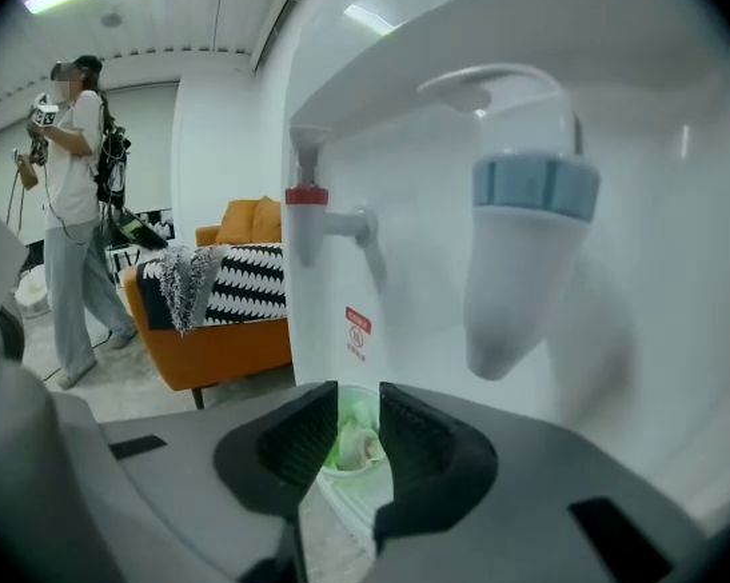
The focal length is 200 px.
The small red label at column 356, row 332 sits 162 mm from the camera.
The depth of point column 398, row 142 is 94 mm.
In the real scene, point column 338, row 186 and the small red label at column 356, row 332 are separated by 117 mm, point to point.
The distance between the lens and point column 338, row 186 is 143 mm.
The distance from the camera to point column 244, row 184 is 2154 mm.
In the real scene, point column 247, row 288 and point column 343, row 358 are separated by 400 mm, point to point.
Point column 299, row 143 has a depth from the camera of 137 mm.
In the depth comparison of point column 423, row 294 and point column 343, row 358, the closer one is point column 423, row 294.
